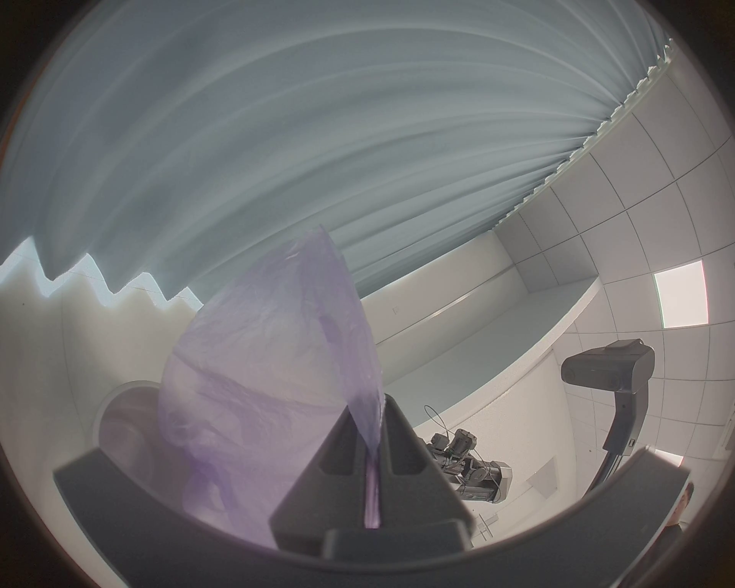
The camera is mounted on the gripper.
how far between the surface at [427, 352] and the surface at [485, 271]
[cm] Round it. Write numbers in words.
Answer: One hundred twenty-three centimetres.
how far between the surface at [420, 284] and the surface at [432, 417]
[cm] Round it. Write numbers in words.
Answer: One hundred forty-eight centimetres.
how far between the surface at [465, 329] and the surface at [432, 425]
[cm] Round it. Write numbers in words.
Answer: One hundred thirty-eight centimetres.
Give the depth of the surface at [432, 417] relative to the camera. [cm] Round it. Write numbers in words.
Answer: One hundred seventeen centimetres.
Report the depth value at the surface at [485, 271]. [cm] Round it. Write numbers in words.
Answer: Two hundred twenty-three centimetres.
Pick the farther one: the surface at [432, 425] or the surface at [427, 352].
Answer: The surface at [427, 352].
